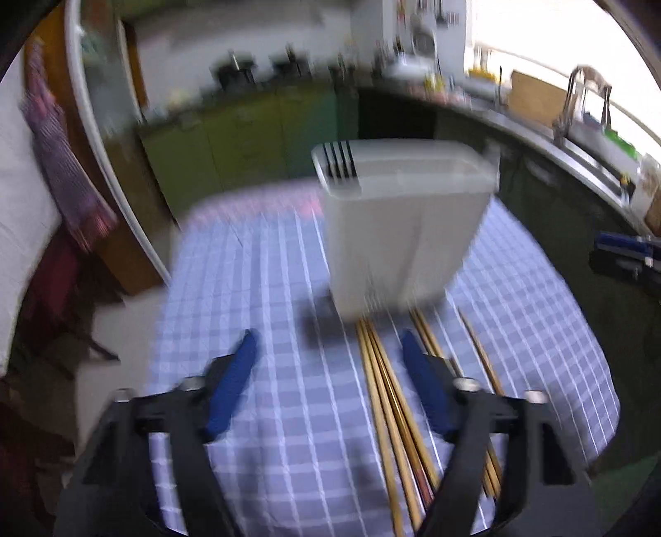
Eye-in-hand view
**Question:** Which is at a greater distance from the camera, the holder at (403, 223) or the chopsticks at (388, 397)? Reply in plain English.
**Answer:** The chopsticks is more distant.

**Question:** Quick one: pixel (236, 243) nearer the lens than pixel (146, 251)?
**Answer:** yes

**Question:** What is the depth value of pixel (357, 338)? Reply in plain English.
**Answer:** Roughly 257 mm from the viewpoint.

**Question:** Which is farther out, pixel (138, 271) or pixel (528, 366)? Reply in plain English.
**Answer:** My answer is pixel (138, 271).

